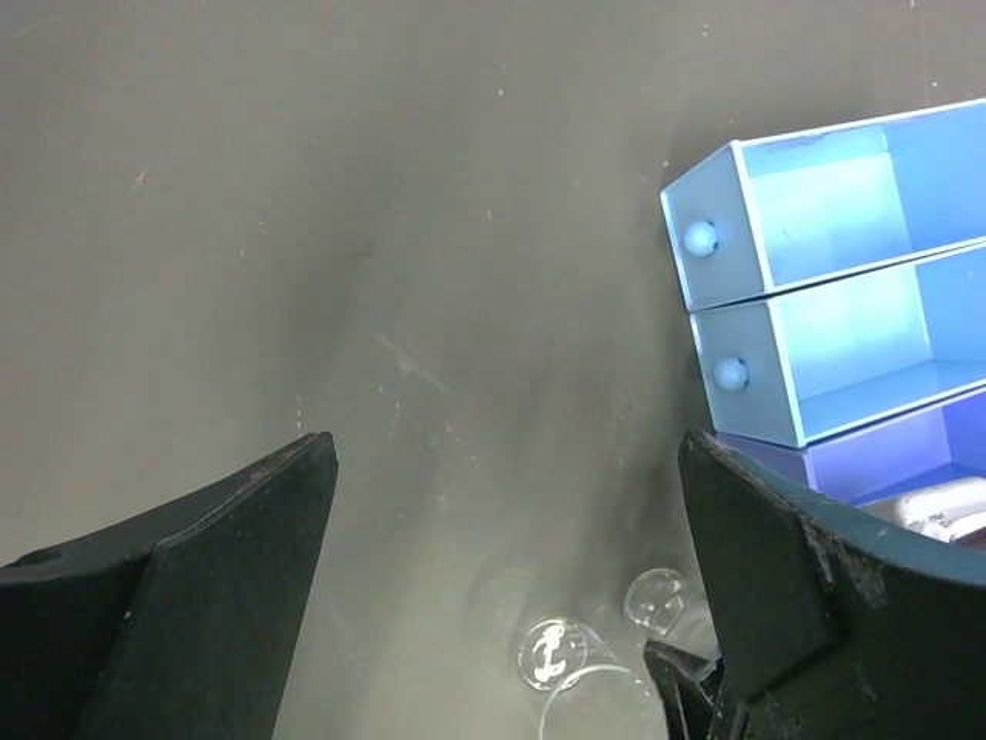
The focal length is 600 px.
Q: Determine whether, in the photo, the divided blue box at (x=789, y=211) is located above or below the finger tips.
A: above
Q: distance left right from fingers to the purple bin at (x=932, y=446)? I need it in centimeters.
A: right 28.5cm
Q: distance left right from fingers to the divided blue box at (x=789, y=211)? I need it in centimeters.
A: right 17.5cm
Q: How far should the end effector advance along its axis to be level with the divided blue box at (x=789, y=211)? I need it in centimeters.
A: 23.4cm
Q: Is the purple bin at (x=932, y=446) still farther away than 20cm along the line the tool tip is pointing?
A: no
